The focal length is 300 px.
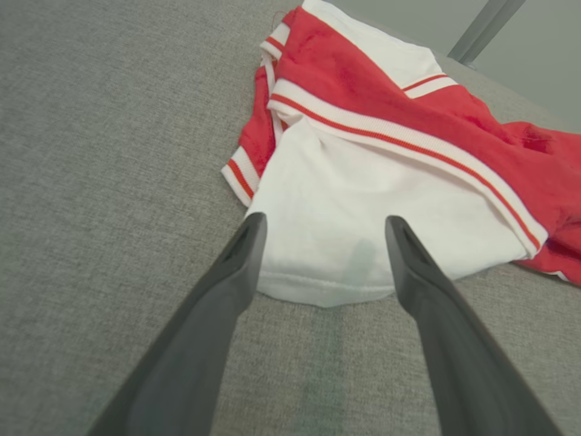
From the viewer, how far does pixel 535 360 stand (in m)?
0.141

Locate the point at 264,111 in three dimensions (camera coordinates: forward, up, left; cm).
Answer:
(15.4, 5.6, 1.3)

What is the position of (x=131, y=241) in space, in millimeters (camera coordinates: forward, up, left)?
(120, -9, 61)

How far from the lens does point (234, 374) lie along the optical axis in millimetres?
110

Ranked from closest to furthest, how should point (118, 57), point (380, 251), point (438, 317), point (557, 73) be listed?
point (438, 317)
point (380, 251)
point (118, 57)
point (557, 73)

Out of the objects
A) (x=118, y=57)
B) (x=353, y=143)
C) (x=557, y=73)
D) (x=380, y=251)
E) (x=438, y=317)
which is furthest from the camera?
(x=557, y=73)

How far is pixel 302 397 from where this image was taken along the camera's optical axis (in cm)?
11.2

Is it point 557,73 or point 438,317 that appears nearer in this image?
point 438,317

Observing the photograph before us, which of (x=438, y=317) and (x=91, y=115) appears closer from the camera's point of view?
(x=438, y=317)

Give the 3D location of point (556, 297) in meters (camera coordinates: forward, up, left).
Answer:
(0.161, -0.048, -0.158)

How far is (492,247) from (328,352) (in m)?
0.085

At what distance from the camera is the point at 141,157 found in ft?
0.445

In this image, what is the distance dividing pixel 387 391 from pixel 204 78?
179 millimetres

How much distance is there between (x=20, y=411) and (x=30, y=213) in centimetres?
6.6

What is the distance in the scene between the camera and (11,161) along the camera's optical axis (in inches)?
4.80

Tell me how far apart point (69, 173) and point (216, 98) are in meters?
0.077

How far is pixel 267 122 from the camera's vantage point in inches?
5.97

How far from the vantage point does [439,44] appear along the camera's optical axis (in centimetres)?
54.9

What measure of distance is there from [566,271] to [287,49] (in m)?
0.205

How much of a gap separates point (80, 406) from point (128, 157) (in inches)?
3.68

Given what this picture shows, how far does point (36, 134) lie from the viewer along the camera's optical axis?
0.129 meters

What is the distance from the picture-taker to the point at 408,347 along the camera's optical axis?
0.128 m
